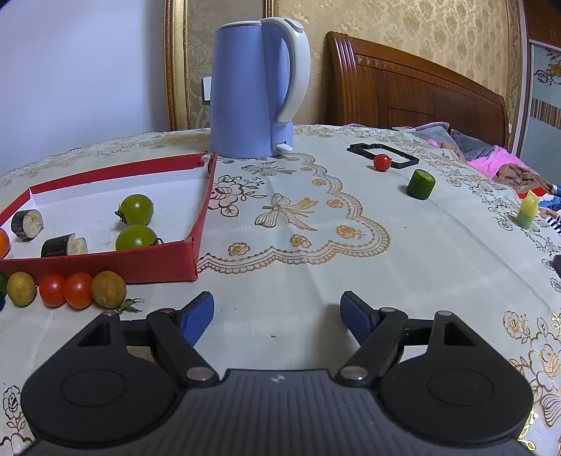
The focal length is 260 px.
how far the small red tomato at column 382, row 162 from the green cut cylinder at column 420, row 183
Use metres. -> around 0.091 m
Guess how far the green cut cylinder at column 420, row 183 is from the lens. Use metres. -> around 0.291 m
Give me the depth of the surface at column 299, row 215. Use metres. -> around 0.259 m
Distance of the small red tomato at column 382, row 162 from the lens, in metres? -> around 0.367 m
